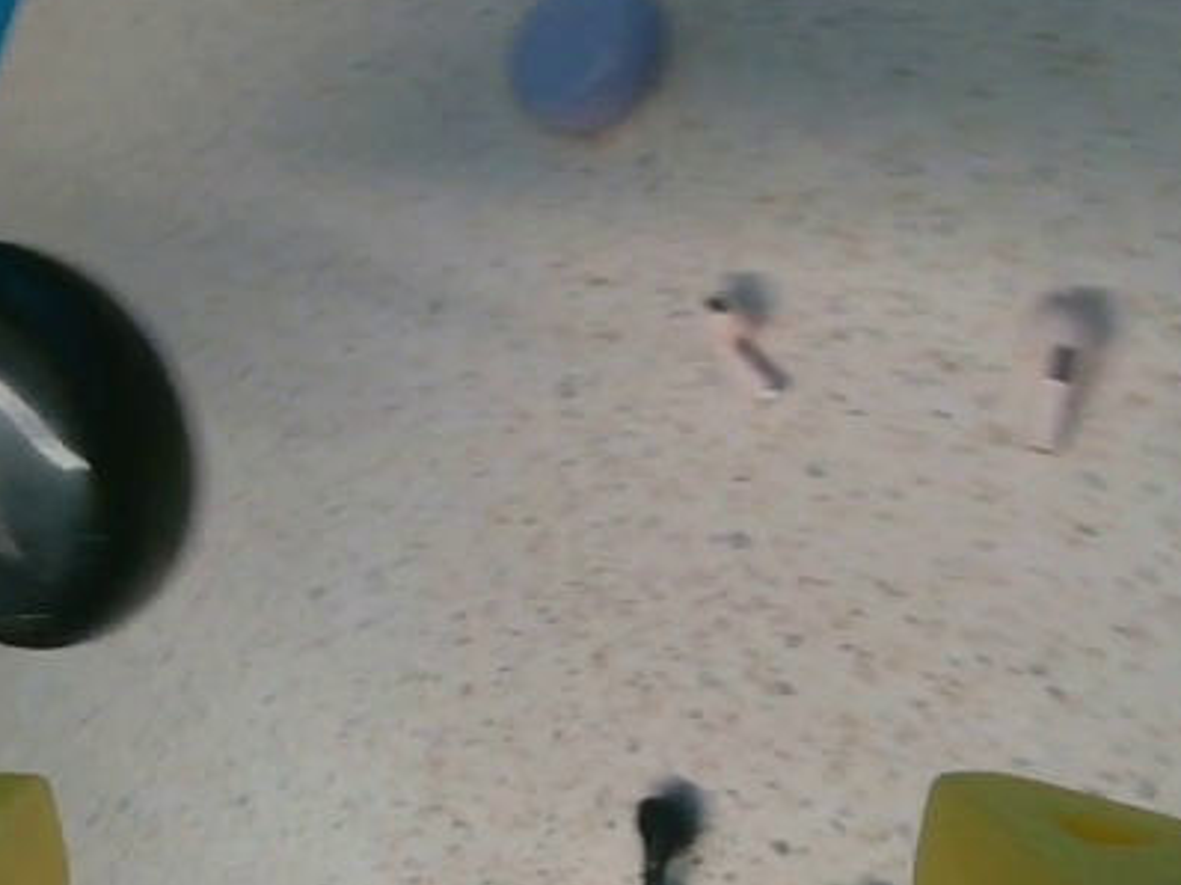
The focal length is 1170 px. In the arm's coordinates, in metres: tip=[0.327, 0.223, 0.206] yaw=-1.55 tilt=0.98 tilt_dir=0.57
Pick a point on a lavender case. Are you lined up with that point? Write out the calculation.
Lavender case: pixel (586, 49)
Going straight down, the gripper lands at: (1070, 798)
Gap right in the picture ~ -0.095 m
Gap up in the picture ~ 0.211 m
Picture right, in the arm's axes = (cos(yaw), sin(yaw)) = (cos(-1.55), sin(-1.55)) = (0.021, -1.000)
Picture up, in the arm's axes = (-sin(yaw), cos(yaw)) = (1.000, 0.021)
Move = gap right * picture right + gap up * picture up = -0.095 * (0.021, -1.000) + 0.211 * (1.000, 0.021) = (0.209, 0.099) m
Target = tip + move = (0.327, 0.223) + (0.209, 0.099) = (0.536, 0.322) m
Length of the move = sqrt(0.209**2 + 0.099**2) = 0.231 m
Lined up (within 0.02 m)? 0.231 >= 0.02, so no
